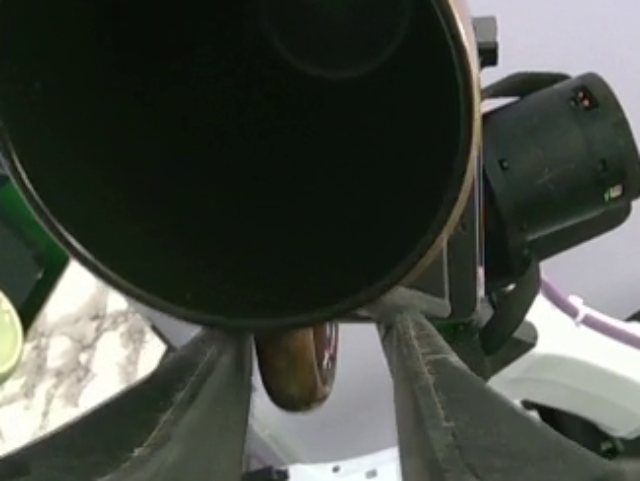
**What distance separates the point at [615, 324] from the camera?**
roughly 17.9 inches

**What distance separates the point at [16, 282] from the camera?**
roughly 26.2 inches

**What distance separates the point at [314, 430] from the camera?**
roughly 36.0 inches

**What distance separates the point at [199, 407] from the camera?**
roughly 3.8 inches

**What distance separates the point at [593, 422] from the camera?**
roughly 19.4 inches

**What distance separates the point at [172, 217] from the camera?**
roughly 5.0 inches

